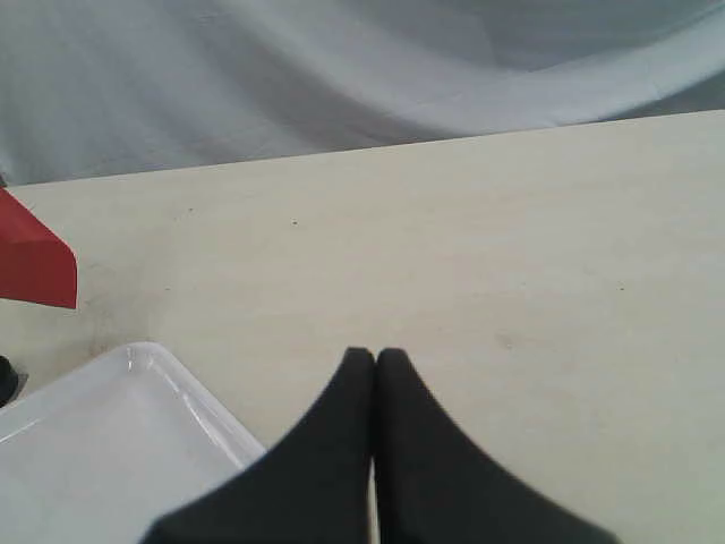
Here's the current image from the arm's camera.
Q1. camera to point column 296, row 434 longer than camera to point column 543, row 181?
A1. No

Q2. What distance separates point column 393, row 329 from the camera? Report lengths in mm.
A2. Approx. 413 millimetres

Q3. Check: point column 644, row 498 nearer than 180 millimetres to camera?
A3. No

